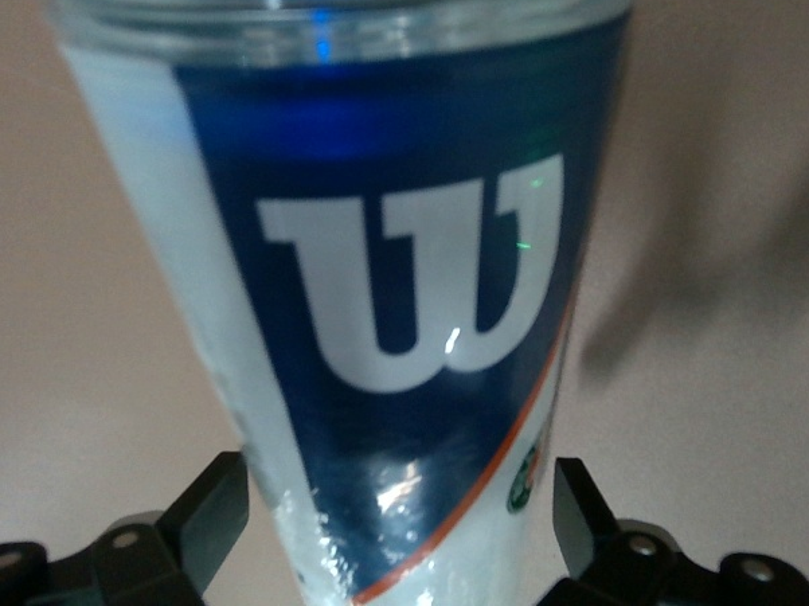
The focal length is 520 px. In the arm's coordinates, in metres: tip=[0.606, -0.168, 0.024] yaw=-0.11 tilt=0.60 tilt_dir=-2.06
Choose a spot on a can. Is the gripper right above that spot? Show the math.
Can: pixel (354, 148)
Going straight down, the gripper lands at: (426, 410)
Gap right in the image: about 0.013 m (as if seen from straight overhead; perspective puts the point's pixel left of the landing spot)
Gap up in the image: about 0.126 m
Image right, in the arm's axes = (cos(yaw), sin(yaw)) = (cos(-0.11), sin(-0.11)) = (0.994, -0.110)
Image up, in the arm's axes = (-sin(yaw), cos(yaw)) = (0.110, 0.994)
Move = gap right * image right + gap up * image up = 0.013 * (0.994, -0.110) + 0.126 * (0.110, 0.994) = (0.027, 0.124) m
Target = tip + move = (0.606, -0.168) + (0.027, 0.124) = (0.633, -0.044) m
Length of the move = sqrt(0.027^2 + 0.124^2) = 0.127 m
Lined up (within 0.02 m)? 0.127 >= 0.02, so no
